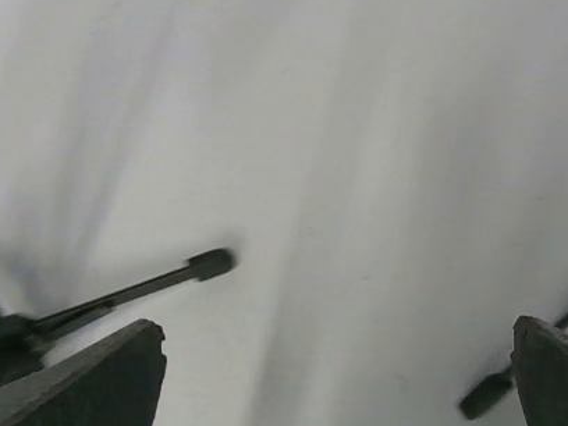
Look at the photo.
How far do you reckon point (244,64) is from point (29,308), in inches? 7.3 inches
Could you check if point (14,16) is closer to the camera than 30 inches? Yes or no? yes
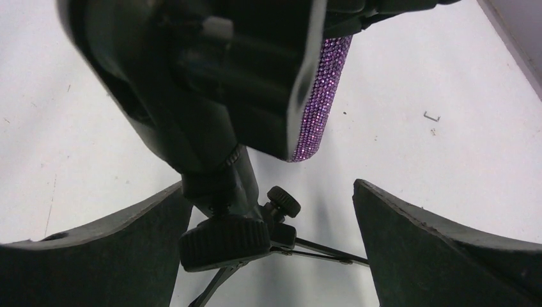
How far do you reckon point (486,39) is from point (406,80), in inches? 4.5 inches
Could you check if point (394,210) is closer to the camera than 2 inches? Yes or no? no
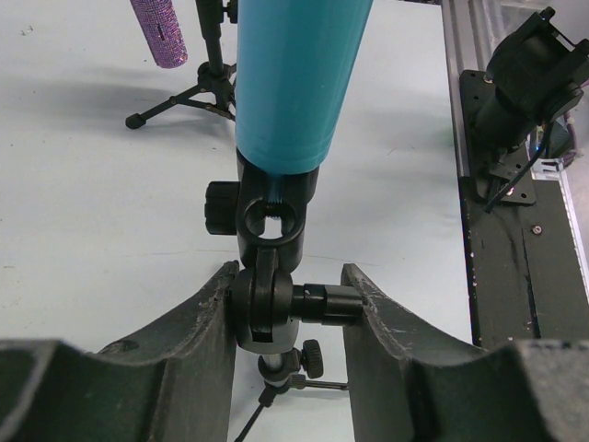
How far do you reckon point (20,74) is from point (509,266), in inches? 24.7 inches
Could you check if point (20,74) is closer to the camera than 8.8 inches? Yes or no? no
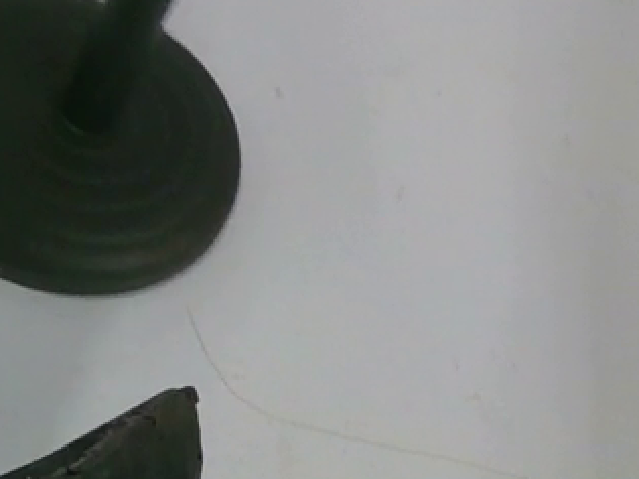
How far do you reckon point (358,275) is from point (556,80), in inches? 7.3 inches
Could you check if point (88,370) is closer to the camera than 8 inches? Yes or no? no
